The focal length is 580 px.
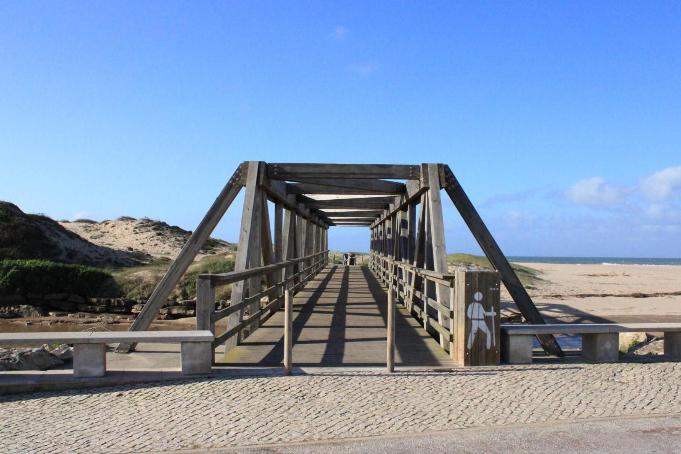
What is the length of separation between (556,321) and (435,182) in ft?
27.5

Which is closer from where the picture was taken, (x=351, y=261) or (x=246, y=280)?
(x=246, y=280)

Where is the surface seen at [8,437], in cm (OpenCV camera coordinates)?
(-237, 150, 415)

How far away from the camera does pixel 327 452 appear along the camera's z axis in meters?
3.81

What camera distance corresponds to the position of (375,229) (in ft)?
92.4

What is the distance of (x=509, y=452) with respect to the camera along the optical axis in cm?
378

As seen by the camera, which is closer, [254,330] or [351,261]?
[254,330]

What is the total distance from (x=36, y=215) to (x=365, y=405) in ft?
115

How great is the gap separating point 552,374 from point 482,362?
2.42ft

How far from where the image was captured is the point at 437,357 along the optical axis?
270 inches

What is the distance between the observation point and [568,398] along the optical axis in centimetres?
503

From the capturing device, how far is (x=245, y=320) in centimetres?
756

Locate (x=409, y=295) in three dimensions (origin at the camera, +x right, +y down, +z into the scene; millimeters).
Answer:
(1330, 1319, 10996)

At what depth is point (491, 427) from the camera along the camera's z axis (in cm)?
428

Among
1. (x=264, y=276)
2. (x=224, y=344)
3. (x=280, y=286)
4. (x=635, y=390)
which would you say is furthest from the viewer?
(x=264, y=276)

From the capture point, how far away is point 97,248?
34.4m

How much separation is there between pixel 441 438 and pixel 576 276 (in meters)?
38.4

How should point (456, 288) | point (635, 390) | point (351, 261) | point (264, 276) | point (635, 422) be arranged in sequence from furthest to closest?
point (351, 261) → point (264, 276) → point (456, 288) → point (635, 390) → point (635, 422)

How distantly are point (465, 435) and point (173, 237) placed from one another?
4347cm

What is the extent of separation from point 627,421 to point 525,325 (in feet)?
7.75

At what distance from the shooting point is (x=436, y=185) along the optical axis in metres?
8.56

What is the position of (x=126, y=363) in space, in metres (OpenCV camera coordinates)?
(-2.50, 1.60, 6.78)

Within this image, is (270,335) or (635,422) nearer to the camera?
(635,422)
